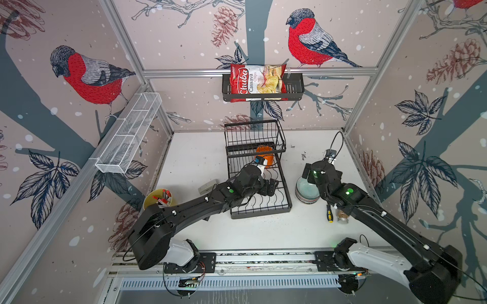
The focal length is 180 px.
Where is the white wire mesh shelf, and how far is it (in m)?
(142, 107), 0.910 m
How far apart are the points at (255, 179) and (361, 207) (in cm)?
31.2
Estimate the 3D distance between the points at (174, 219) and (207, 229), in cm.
46.0
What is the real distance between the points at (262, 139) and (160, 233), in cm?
62.3
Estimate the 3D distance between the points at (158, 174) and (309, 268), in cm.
91.1
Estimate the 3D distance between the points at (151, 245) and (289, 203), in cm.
60.5
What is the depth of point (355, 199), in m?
0.519
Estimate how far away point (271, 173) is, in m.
0.997
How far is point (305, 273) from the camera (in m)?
0.726
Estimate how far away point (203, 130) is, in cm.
126.6
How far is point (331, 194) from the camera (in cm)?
57.0
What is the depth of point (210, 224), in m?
0.859
